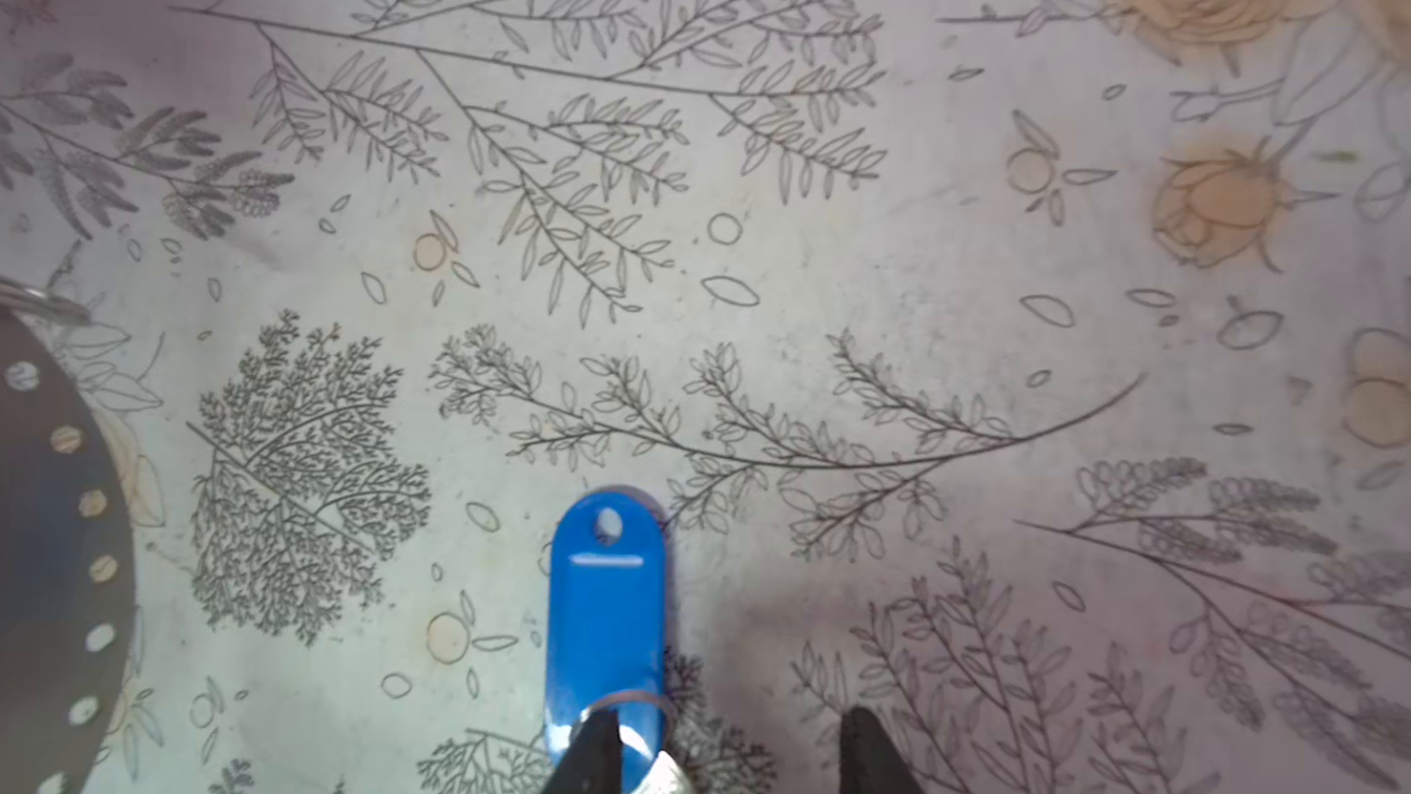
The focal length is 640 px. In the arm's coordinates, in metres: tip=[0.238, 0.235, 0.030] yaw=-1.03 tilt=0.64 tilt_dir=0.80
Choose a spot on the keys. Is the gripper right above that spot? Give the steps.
Keys: pixel (609, 619)
Where the gripper would land: (744, 706)
Offset right in the image ≈ -0.024 m
Offset up in the image ≈ 0.014 m
Image right, in the arm's axes = (cos(yaw), sin(yaw)) = (cos(-1.03), sin(-1.03)) = (0.515, -0.857)
Image up, in the arm's axes = (-sin(yaw), cos(yaw)) = (0.857, 0.515)
Move = offset right × image right + offset up × image up = -0.024 × (0.515, -0.857) + 0.014 × (0.857, 0.515) = (0.000, 0.028) m
New position = tip + move = (0.238, 0.235) + (0.000, 0.028) = (0.238, 0.263) m
Length of the move = √(0.000² + 0.028²) = 0.028 m
Lined up (within 0.02 m)? 0.028 ≥ 0.02, so no
